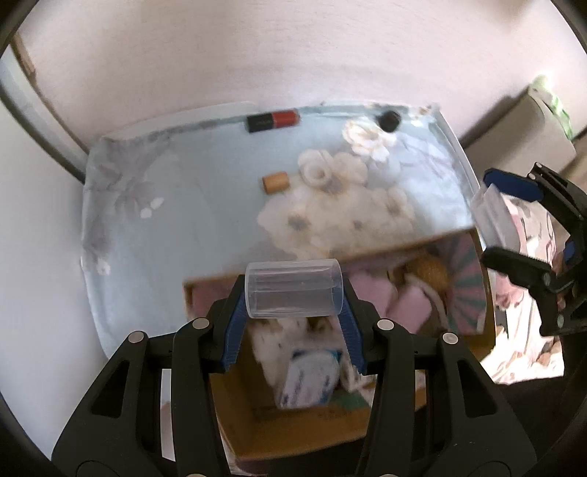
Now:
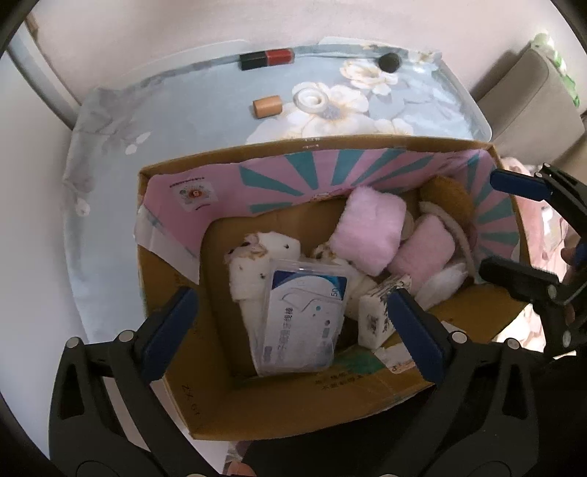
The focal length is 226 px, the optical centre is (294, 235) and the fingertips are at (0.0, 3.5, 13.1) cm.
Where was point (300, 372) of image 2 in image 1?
[307, 409]
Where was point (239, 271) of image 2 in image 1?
[261, 341]
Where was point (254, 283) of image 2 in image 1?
[273, 349]
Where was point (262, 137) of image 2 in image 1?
[271, 215]
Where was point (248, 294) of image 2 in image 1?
[268, 356]
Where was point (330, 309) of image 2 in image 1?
[330, 369]
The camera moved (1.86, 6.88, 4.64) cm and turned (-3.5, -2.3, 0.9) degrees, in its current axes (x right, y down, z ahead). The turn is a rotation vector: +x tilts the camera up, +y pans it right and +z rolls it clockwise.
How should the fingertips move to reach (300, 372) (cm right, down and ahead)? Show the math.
Match in image 1: (307, 409)
Lens distortion: too large to triangulate
Estimated depth: about 16.4 cm
Right of the camera: about 0.6 cm
Down from the camera: about 11.4 cm
Offset = (right, down, depth) - fingertips = (0.6, 11.4, 16.4) - (0.0, 3.5, 13.1) = (0.6, 7.9, 3.3) cm
Would closing now pinch that exact spot? no
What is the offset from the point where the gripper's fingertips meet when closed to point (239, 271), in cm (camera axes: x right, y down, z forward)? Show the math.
Match in image 1: (261, 341)
Lens distortion: too large to triangulate
Estimated depth: about 17.7 cm
Right of the camera = (x - centre x) * depth / focal length = (239 - 294) * 17.7 / 226 = -4.3 cm
Down from the camera = (y - centre y) * depth / focal length = (271 - 235) * 17.7 / 226 = 2.8 cm
Offset = (right, down, depth) - fingertips = (-4.3, 2.8, 17.7) - (0.0, 3.5, 13.1) = (-4.3, -0.7, 4.6) cm
Would closing now pinch that exact spot? no
